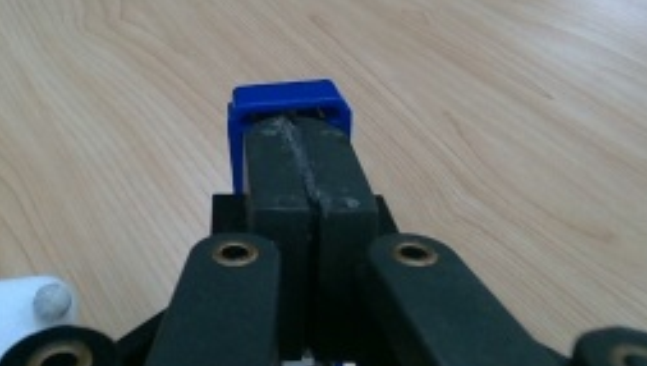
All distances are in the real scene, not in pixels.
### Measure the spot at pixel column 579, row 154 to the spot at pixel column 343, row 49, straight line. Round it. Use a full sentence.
The segment joining the spot at pixel column 579, row 154 and the spot at pixel column 343, row 49 has a length of 14 centimeters.

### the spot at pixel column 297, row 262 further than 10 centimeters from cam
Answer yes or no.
No

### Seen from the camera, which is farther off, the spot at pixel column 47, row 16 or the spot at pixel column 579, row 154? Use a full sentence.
Between the spot at pixel column 47, row 16 and the spot at pixel column 579, row 154, the object deeper in the scene is the spot at pixel column 47, row 16.

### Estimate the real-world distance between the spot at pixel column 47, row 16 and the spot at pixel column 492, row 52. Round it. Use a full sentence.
Taking depth into account, the spot at pixel column 47, row 16 and the spot at pixel column 492, row 52 are 29 centimeters apart.

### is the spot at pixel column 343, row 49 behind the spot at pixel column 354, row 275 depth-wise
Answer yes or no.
Yes

